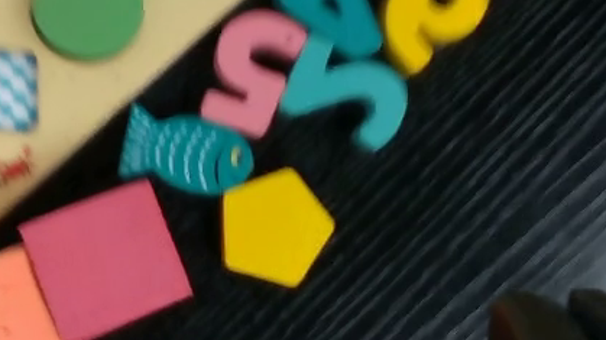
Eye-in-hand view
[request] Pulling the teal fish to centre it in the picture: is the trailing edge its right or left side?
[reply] left
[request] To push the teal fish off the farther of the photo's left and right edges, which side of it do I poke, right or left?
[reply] left
